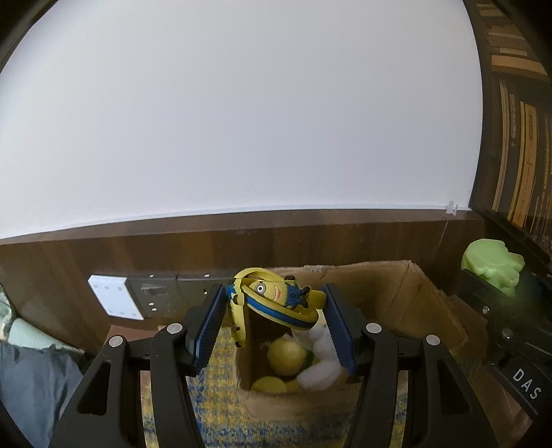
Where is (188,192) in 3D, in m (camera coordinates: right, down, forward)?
(-0.109, -0.053, 0.252)

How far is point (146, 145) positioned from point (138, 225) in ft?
0.348

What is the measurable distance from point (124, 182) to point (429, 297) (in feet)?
1.408

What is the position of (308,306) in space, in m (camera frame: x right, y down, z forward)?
(0.017, 0.035, 0.098)

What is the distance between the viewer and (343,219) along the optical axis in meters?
0.253

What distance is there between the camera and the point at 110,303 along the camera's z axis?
0.268 m

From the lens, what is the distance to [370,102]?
21.4 centimetres

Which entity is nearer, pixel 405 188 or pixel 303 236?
pixel 303 236

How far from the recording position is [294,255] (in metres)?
0.260

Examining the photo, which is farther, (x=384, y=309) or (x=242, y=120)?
(x=384, y=309)

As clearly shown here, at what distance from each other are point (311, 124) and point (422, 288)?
0.826 ft

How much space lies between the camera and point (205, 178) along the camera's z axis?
247 mm

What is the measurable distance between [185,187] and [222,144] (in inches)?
2.78

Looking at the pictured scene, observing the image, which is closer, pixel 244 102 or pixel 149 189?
pixel 244 102

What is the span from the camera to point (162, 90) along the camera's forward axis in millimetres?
185

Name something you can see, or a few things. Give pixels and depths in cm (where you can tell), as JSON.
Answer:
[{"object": "white switch plate", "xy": [115, 300], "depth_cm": 26.5}, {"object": "plain white wall", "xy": [241, 120], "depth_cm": 21.8}, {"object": "dark wood panel", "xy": [69, 262]}, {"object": "cardboard box", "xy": [396, 296], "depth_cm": 27.9}, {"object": "white plush toy", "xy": [322, 358], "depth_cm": 19.7}, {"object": "minion toy", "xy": [276, 299], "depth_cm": 10.1}]

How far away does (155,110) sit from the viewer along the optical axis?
0.642 feet

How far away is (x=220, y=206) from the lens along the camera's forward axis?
0.266 meters
